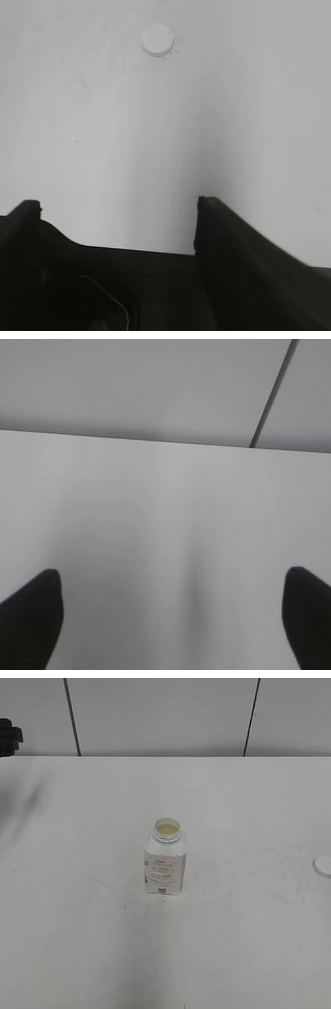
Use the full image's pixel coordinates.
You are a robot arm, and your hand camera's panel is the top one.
**Question:** What would it take, sideways and vertically, for the arm to point at the cap near (157,38)?
1. right 5.5 cm and down 2.8 cm 2. left 5.5 cm and up 2.8 cm 3. left 5.5 cm and down 2.8 cm 4. right 5.5 cm and up 2.8 cm
**Answer:** 4

**Question:** In the direction the gripper is pointing, how far off is the cap near (157,38)?
1. 34.1 cm 2. 17.6 cm
**Answer:** 1

